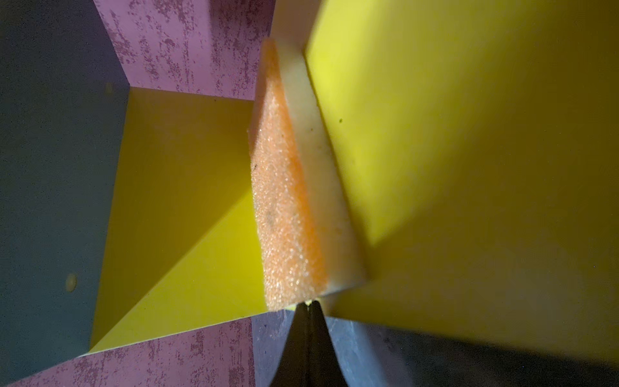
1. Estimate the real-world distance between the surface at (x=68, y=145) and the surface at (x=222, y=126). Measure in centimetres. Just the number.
11.5
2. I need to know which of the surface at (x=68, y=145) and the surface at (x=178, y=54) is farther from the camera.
surface at (x=178, y=54)
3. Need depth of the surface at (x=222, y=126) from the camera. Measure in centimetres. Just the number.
21.8
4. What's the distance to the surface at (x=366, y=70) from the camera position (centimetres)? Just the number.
6.8
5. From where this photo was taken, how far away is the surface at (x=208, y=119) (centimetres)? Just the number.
21.5
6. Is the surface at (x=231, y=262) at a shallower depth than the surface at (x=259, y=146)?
No
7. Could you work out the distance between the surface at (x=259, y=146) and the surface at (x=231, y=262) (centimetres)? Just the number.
9.6
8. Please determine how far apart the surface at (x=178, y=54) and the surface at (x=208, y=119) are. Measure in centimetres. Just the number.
14.4
